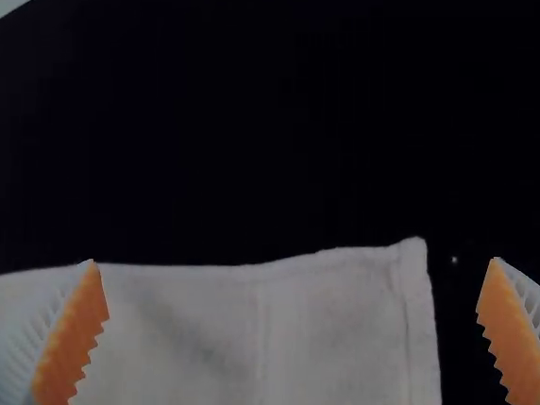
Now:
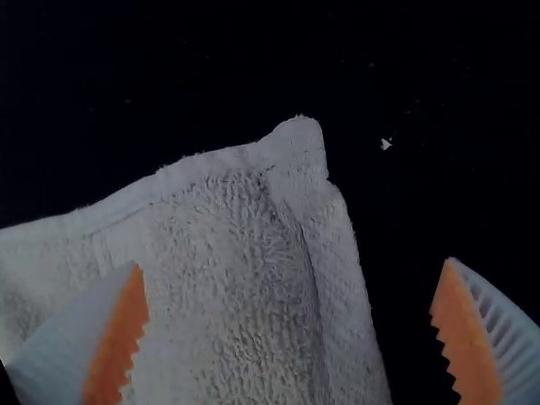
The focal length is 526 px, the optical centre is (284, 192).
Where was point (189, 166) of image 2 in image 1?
[342, 253]
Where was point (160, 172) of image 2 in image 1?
[319, 253]
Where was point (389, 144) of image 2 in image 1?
[456, 260]
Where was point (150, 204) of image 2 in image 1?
[310, 269]
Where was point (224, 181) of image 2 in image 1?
[363, 264]
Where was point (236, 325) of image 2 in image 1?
[355, 343]
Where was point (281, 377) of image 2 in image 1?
[377, 374]
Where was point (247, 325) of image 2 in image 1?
[363, 344]
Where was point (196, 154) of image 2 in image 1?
[347, 247]
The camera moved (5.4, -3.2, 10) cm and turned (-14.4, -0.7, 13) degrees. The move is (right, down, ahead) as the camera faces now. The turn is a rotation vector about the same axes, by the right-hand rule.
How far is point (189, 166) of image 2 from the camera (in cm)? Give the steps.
In image 1: (342, 253)
Lens distortion: small
With the camera's turn undone = (342, 253) rotated by (14.4, 0.7, -13) degrees = (346, 106)
Parallax in x = 346 - 189 = 157 px
Pixels from centre = 346 - 284 = 62 px
Depth = (focal length * move right - pixels from centre * move ahead) / parallax = (526 * 5.4 - 62 * 10) / 157 = (2840.4 - 620) / 157 = 2220.4 / 157 = 14.1 cm
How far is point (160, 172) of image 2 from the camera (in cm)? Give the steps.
In image 1: (319, 253)
Lens distortion: small
With the camera's turn undone = (319, 253) rotated by (14.4, 0.7, -13) degrees = (323, 111)
Parallax in x = 323 - 160 = 163 px
Pixels from centre = 323 - 284 = 39 px
Depth = (focal length * move right - pixels from centre * move ahead) / parallax = (526 * 5.4 - 39 * 10) / 163 = (2840.4 - 390) / 163 = 2450.4 / 163 = 15.0 cm
